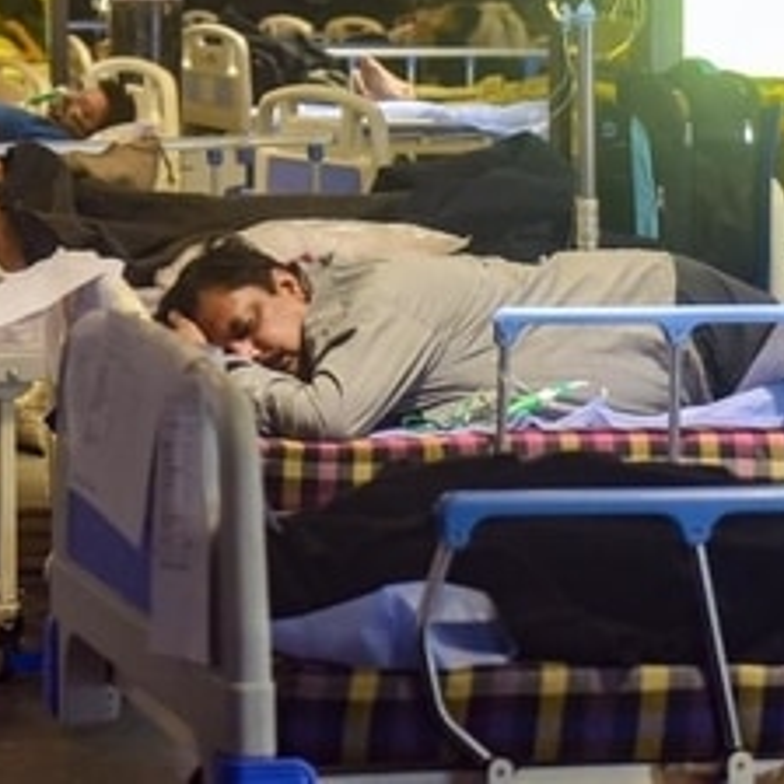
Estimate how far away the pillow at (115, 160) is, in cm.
747.3
